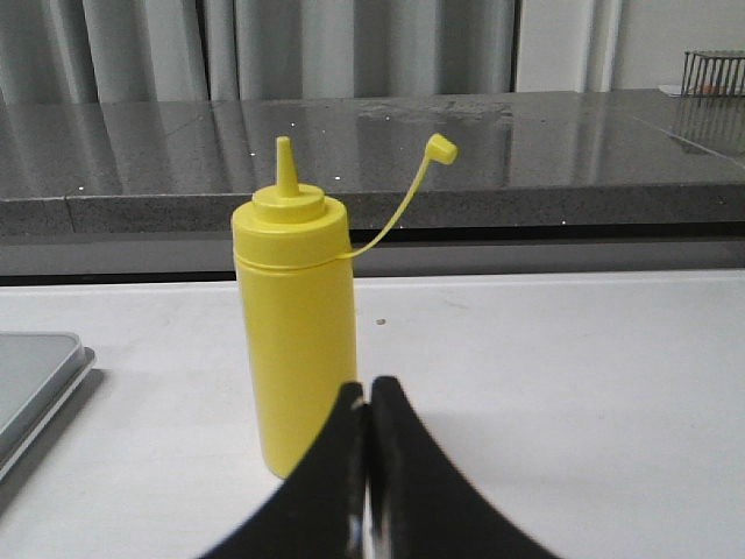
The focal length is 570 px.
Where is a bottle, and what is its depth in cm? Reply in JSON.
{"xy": [291, 233], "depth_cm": 27.8}
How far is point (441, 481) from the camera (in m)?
0.077
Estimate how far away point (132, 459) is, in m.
0.370
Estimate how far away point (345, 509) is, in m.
0.071
